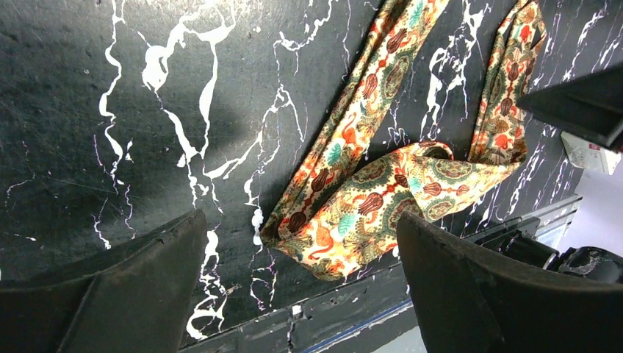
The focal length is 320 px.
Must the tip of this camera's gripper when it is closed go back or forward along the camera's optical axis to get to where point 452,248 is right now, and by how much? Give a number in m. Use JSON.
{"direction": "back", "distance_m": 0.053}

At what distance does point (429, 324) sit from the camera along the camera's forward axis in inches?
4.35

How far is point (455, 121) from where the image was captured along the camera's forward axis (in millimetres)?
308

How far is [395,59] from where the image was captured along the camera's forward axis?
0.713ft

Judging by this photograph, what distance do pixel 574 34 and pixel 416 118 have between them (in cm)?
28.5

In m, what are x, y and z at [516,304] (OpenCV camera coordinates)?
(0.044, 0.026, 0.065)

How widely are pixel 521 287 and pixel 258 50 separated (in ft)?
0.533

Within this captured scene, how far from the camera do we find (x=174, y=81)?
15.8cm

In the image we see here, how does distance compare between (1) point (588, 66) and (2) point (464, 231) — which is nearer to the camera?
(2) point (464, 231)

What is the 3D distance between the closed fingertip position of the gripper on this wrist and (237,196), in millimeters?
67

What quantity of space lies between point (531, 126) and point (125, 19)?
460mm

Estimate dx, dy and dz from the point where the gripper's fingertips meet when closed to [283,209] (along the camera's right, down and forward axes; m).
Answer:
(-0.013, 0.003, 0.073)

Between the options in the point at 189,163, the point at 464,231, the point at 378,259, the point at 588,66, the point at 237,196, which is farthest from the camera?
the point at 588,66

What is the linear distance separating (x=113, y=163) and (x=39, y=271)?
0.212 feet

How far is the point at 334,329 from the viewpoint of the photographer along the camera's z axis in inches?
12.69

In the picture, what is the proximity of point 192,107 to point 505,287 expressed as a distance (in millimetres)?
156

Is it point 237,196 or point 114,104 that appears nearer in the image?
point 114,104

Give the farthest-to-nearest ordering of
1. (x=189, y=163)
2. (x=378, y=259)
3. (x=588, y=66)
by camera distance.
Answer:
(x=588, y=66) > (x=378, y=259) > (x=189, y=163)

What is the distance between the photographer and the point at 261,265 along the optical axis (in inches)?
9.24

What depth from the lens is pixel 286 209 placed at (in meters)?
0.223

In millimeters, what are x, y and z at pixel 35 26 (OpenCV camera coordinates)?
(-107, -60, 124)

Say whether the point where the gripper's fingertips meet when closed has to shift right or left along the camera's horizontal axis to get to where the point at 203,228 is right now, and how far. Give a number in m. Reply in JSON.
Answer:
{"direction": "left", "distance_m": 0.045}

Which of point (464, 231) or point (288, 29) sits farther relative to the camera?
point (464, 231)

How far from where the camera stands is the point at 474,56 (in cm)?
28.9

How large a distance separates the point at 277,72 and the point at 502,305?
16.1cm

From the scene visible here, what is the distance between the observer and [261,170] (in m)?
0.205

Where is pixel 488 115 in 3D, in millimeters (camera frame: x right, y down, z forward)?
(188, -66, 325)
